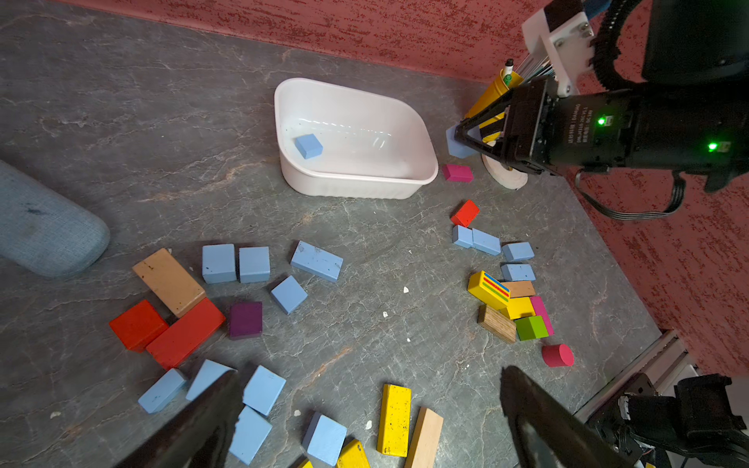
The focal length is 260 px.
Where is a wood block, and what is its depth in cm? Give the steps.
Position in the image: (162, 273)
Opposite edges: (147, 257), (193, 306)
Apparent size = √((193 − 147)² + (306 − 257)²) = 67 px
True size ≈ 6.2 cm
Depth = focal length × true size ÷ apparent size = 260 × 6.2 ÷ 67 = 24.1 cm
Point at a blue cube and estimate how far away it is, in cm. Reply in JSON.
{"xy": [253, 256], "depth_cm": 28.8}
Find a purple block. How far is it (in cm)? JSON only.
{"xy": [245, 316], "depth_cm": 26.1}
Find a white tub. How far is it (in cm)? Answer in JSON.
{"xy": [378, 160], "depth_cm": 46.3}
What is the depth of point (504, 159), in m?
0.253
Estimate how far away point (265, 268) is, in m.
0.288
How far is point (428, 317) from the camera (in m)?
0.373
